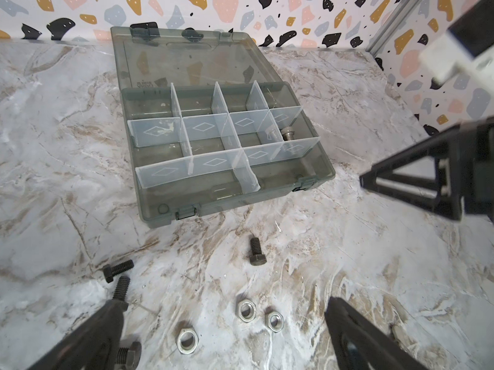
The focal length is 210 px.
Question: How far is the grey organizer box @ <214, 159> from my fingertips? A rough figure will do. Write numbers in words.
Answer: Twenty-three centimetres

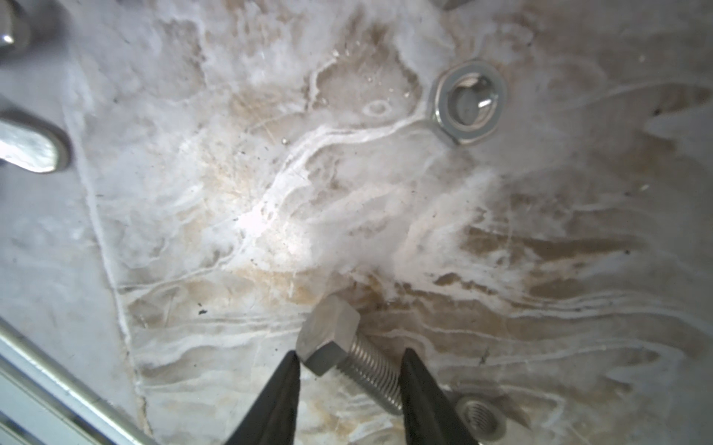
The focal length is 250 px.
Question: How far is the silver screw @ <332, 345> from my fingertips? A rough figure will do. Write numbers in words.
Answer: Two centimetres

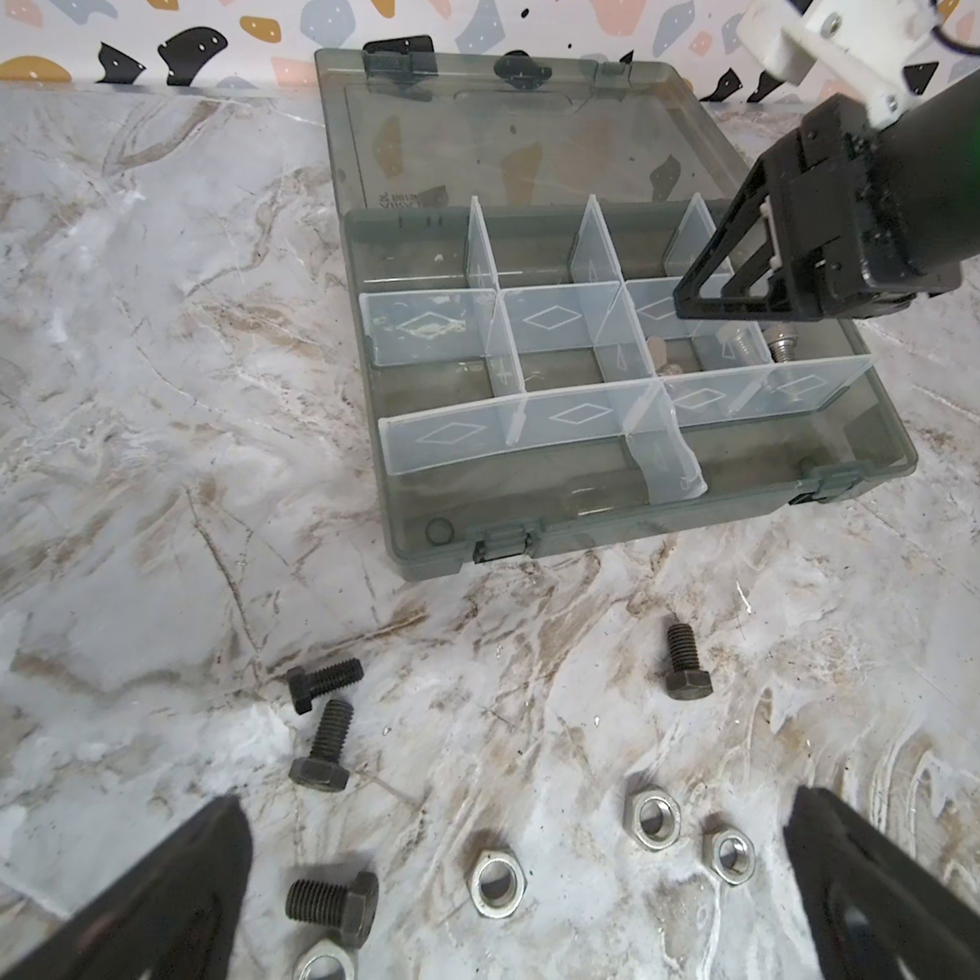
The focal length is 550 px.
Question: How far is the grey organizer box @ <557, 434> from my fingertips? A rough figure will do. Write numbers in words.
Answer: Twenty-four centimetres

